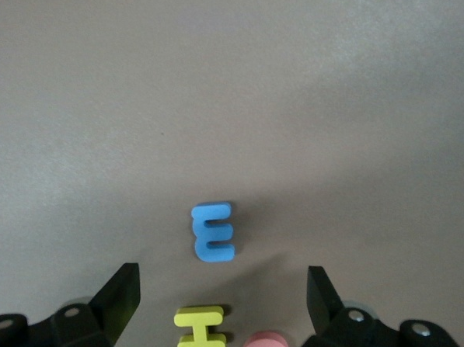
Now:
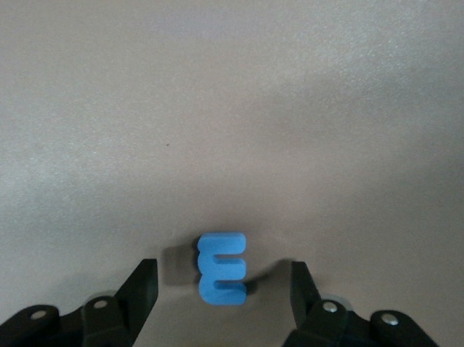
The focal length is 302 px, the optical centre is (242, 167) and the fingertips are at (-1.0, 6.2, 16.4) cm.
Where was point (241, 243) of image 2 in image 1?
[227, 209]
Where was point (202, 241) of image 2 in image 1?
[195, 209]
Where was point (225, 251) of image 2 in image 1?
[214, 217]
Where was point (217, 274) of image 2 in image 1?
[209, 236]
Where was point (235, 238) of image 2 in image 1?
[222, 206]
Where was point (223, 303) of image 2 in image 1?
[215, 260]
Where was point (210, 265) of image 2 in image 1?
[202, 229]
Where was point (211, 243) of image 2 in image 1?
[203, 211]
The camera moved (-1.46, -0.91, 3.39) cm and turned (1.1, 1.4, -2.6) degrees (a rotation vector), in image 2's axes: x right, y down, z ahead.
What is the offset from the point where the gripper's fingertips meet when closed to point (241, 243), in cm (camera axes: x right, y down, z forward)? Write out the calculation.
Match in image 1: (227, 209)
Lens distortion: small
Corrected for the turn = (227, 209) rotated by (-1.1, -1.4, 2.6) degrees = (218, 214)
Shift in y = 214 − 243 = -29 px
Pixels from centre = 214 − 167 = 47 px
Depth = (focal length × move down − pixels from centre × move ahead) / shift = (302 × (-0.91) − 47 × 3.39) / (-29) = (-274.82 − 159.33) / (-29) = -434.15 / (-29) = 15.0 cm
Right of the camera = (x − centre x) × depth / focal length = (241 − 242) × 15.0 / 302 = 0.0 cm
Down from the camera = (y − centre y) × depth / focal length = (243 − 167) × 15.0 / 302 = 3.8 cm
Offset = (right, down, depth) − fingertips = (0.0, 3.8, 15.0) − (-1.0, 6.2, 16.4) = (1.0, -2.4, -1.4) cm
If I closed now, would that point be between the fingertips? no
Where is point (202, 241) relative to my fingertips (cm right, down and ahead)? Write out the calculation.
Match in image 1: (195, 209)
Lens distortion: small
Corrected for the turn = (195, 209) rotated by (-1.1, -1.4, 2.6) degrees = (185, 213)
Shift in y = 213 − 241 = -28 px
Pixels from centre = 213 − 167 = 46 px
Depth = (focal length × move down − pixels from centre × move ahead) / shift = (302 × (-0.91) − 46 × 3.39) / (-28) = (-274.82 − 155.94) / (-28) = -430.76 / (-28) = 15.4 cm
Right of the camera = (x − centre x) × depth / focal length = (202 − 242) × 15.4 / 302 = -2.0 cm
Down from the camera = (y − centre y) × depth / focal length = (241 − 167) × 15.4 / 302 = 3.8 cm
Offset = (right, down, depth) − fingertips = (-2.0, 3.8, 15.4) − (-1.0, 6.2, 16.4) = (-1.0, -2.4, -1.0) cm
If I closed now, would that point be between the fingertips? no
